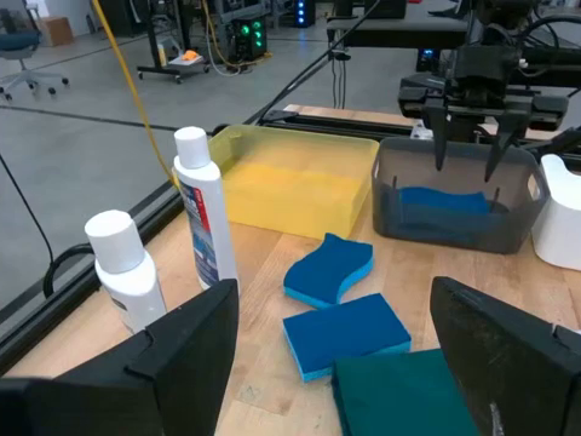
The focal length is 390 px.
If the blue sponge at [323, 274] got shoved toward the labelled bottle at [197, 170], would it move to the right from the camera's view? no
Dragging the mouse pointer from the labelled bottle at [197, 170] to the blue sponge in this image, which way would it move, left or right? right
If the camera pans right, does the green cloth at [396, 393] leave the frame earlier or later than whatever is at the centre right now? later
